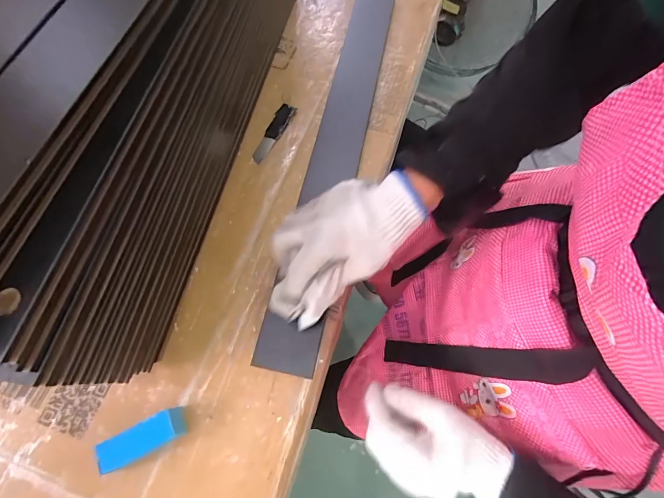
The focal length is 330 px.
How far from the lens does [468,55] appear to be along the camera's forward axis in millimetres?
1234

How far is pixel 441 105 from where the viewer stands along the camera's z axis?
1.462 m

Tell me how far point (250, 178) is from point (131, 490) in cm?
33.7

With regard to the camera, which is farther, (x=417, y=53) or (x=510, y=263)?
(x=417, y=53)

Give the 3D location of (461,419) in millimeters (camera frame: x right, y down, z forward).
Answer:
(124, 164, 315)

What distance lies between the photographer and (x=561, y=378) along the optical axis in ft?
0.953

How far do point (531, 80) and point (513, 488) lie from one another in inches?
13.79

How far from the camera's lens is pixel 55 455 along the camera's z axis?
0.298 meters

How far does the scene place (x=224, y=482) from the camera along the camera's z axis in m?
0.292

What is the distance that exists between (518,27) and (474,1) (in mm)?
228

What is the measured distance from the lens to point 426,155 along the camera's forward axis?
30.1 cm

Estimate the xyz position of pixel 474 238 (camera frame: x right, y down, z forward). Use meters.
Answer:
(0.177, -0.013, 0.408)

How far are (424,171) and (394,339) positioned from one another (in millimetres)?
294

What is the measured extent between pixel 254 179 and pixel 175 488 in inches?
12.92

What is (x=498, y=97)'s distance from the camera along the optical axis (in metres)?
0.281

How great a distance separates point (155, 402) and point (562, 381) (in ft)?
1.230

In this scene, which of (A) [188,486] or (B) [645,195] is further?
(A) [188,486]

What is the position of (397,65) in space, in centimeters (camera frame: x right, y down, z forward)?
(9.7, -27.3, 49.2)

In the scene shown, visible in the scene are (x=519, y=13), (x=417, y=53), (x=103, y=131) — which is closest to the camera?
(x=103, y=131)

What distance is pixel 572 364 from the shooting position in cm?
28.8

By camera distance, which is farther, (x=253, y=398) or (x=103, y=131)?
(x=253, y=398)

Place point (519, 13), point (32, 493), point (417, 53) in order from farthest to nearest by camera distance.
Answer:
point (519, 13) > point (417, 53) > point (32, 493)

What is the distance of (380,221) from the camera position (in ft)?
0.969
